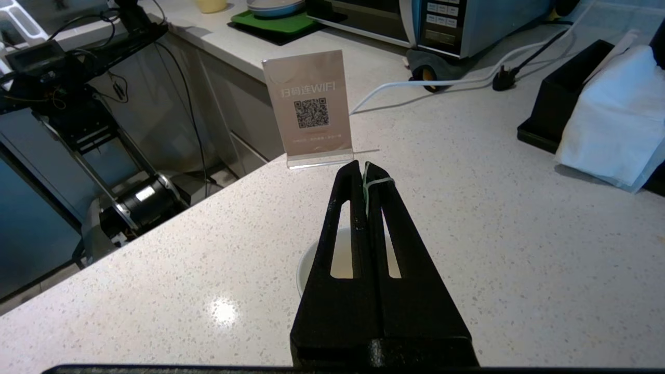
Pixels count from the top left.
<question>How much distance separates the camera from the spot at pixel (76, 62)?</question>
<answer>Around 36.8 in.</answer>
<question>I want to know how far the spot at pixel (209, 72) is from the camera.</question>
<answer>About 45.0 in.</answer>
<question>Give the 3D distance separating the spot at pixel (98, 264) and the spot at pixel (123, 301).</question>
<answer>They're about 3.0 in apart.</answer>
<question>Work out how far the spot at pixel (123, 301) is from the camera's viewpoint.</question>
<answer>The depth is 14.5 in.</answer>
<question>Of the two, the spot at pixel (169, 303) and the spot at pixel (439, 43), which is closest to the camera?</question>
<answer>I'd say the spot at pixel (169, 303).</answer>
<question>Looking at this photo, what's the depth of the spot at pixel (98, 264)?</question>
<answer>Somewhere near 16.1 in.</answer>
